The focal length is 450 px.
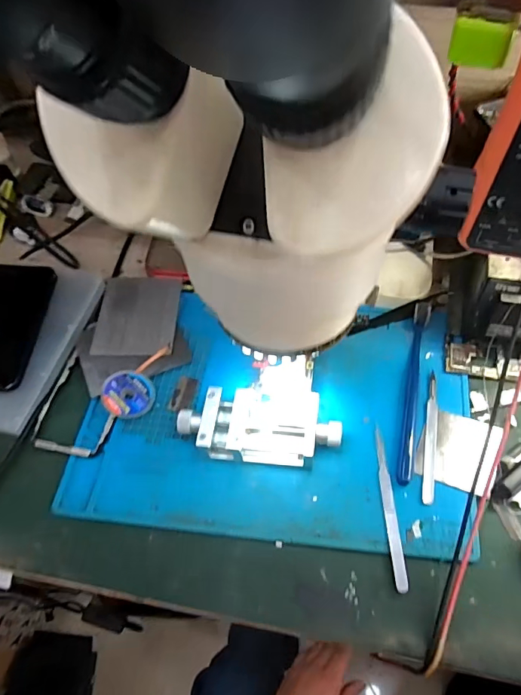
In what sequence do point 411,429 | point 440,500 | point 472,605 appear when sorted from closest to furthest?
1. point 472,605
2. point 440,500
3. point 411,429

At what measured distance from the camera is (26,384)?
17.05 inches

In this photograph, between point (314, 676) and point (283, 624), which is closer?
point (283, 624)

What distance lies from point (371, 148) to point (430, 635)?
0.314 metres

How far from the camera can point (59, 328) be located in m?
0.468

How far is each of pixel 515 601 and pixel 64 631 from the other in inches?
39.89

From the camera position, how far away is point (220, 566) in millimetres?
331

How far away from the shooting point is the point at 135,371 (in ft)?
1.412

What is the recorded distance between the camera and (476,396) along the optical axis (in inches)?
15.67

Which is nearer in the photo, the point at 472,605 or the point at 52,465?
the point at 472,605

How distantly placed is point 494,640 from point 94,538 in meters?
0.319

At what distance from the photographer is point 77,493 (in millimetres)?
376

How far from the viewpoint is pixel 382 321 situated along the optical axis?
1.494ft

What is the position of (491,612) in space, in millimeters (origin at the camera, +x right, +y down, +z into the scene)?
(172, 197, 290)

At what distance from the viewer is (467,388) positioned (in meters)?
0.404

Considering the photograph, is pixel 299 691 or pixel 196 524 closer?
pixel 196 524

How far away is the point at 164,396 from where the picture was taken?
42.6 centimetres

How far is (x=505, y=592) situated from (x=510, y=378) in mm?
197

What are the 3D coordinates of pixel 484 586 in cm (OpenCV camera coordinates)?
(17.0, 18.2, 30.1)

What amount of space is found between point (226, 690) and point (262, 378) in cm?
39.7

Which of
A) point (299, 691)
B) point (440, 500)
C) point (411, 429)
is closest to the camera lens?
point (440, 500)

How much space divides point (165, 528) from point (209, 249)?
9.75 inches

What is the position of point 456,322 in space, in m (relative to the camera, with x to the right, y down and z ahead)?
(0.196, -0.021, 0.445)
